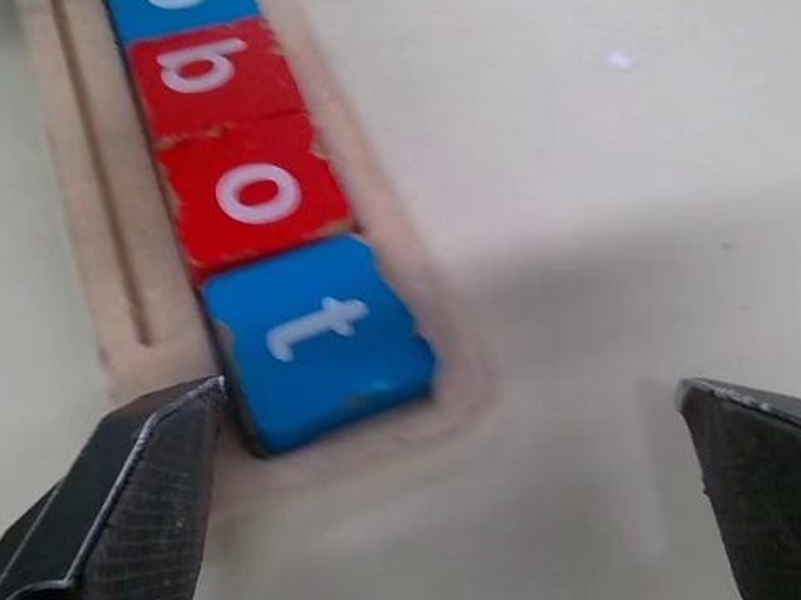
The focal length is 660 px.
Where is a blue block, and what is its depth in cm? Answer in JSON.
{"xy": [328, 351], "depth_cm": 10.4}
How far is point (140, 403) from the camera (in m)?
0.08
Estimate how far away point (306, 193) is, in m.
0.12
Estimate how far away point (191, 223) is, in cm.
11.4
